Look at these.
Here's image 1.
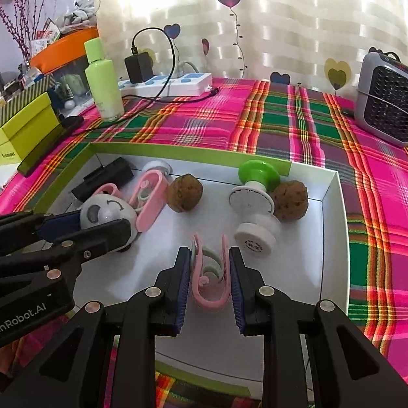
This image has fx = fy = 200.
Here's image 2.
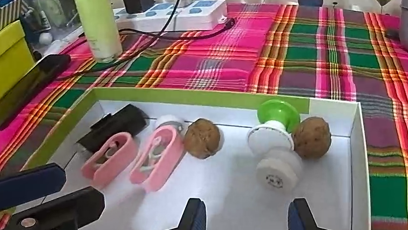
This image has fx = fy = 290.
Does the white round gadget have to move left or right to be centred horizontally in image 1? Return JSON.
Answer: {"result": "right"}
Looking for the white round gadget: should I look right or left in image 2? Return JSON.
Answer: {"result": "right"}
